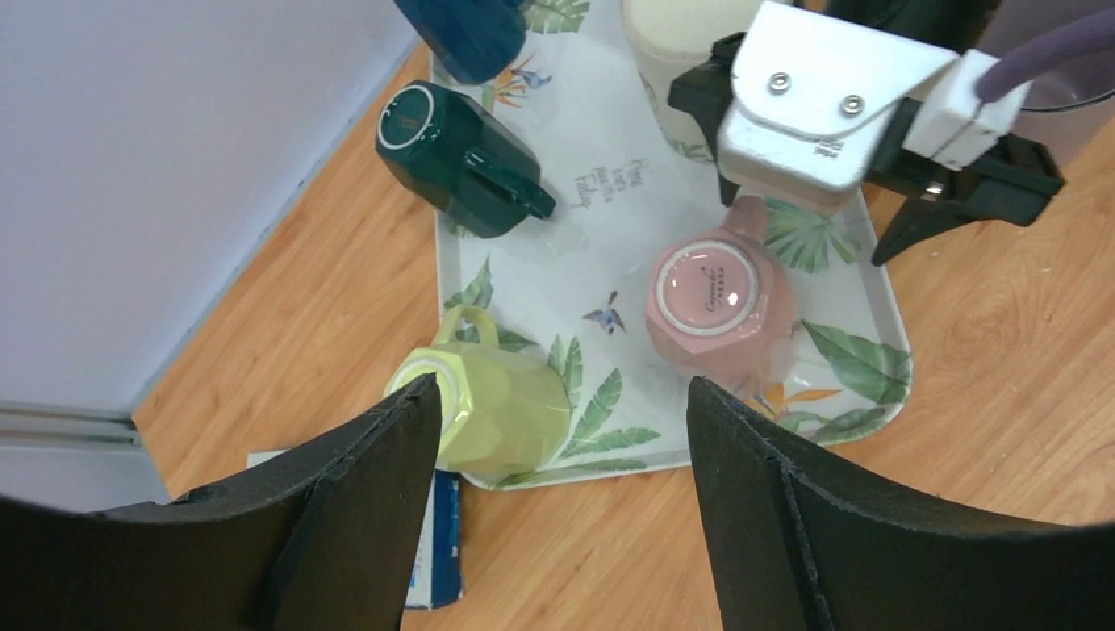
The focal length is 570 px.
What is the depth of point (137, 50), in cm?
43.8
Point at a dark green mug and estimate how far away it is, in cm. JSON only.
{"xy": [454, 157], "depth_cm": 37.6}
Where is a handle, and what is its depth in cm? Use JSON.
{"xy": [531, 200], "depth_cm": 39.6}
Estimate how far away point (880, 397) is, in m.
0.328
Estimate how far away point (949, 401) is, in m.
0.317
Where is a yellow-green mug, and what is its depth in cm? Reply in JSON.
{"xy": [505, 400], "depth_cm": 32.7}
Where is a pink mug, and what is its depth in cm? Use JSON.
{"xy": [722, 308], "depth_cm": 26.5}
